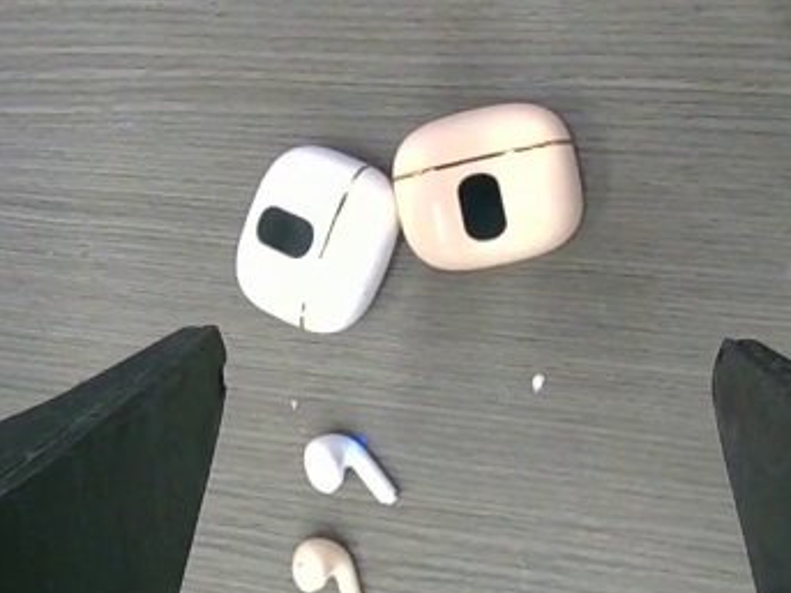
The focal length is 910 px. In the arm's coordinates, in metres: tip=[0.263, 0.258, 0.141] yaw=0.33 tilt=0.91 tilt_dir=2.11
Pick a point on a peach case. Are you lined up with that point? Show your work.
Peach case: at (490, 194)
Going straight down, the gripper lands at: (579, 322)
Error right in the image ≈ -0.022 m
Error up in the image ≈ 0.036 m
Image right, in the arm's axes = (cos(yaw), sin(yaw)) = (cos(0.33), sin(0.33)) = (0.946, 0.324)
Image up, in the arm's axes = (-sin(yaw), cos(yaw)) = (-0.324, 0.946)
Move = error right × image right + error up × image up = -0.022 × (0.946, 0.324) + 0.036 × (-0.324, 0.946) = (-0.032, 0.027) m
Goal = tip + move = (0.263, 0.258) + (-0.032, 0.027) = (0.231, 0.285) m
Distance to move = √((-0.032)² + 0.027²) = 0.042 m
Lined up (within 0.02 m)? 0.042 ≥ 0.02, so no
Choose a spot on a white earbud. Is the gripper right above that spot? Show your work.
White earbud: at (335, 453)
Going straight down, the gripper lands at: (579, 322)
Error right in the image ≈ -0.073 m
Error up in the image ≈ -0.041 m
Image right, in the arm's axes = (cos(yaw), sin(yaw)) = (cos(0.33), sin(0.33)) = (0.946, 0.324)
Image up, in the arm's axes = (-sin(yaw), cos(yaw)) = (-0.324, 0.946)
Move = error right × image right + error up × image up = -0.073 × (0.946, 0.324) + (-0.041) × (-0.324, 0.946) = (-0.056, -0.062) m
Goal = tip + move = (0.263, 0.258) + (-0.056, -0.062) = (0.207, 0.196) m
Distance to move = √((-0.056)² + (-0.062)²) = 0.084 m
Lined up (within 0.02 m)? 0.084 ≥ 0.02, so no
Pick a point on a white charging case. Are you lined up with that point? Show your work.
White charging case: at (321, 229)
Going straight down, the gripper lands at: (579, 322)
Error right in the image ≈ -0.071 m
Error up in the image ≈ 0.027 m
Image right, in the arm's axes = (cos(yaw), sin(yaw)) = (cos(0.33), sin(0.33)) = (0.946, 0.324)
Image up, in the arm's axes = (-sin(yaw), cos(yaw)) = (-0.324, 0.946)
Move = error right × image right + error up × image up = -0.071 × (0.946, 0.324) + 0.027 × (-0.324, 0.946) = (-0.076, 0.003) m
Goal = tip + move = (0.263, 0.258) + (-0.076, 0.003) = (0.187, 0.261) m
Distance to move = √((-0.076)² + 0.003²) = 0.076 m
Lined up (within 0.02 m)? 0.076 ≥ 0.02, so no
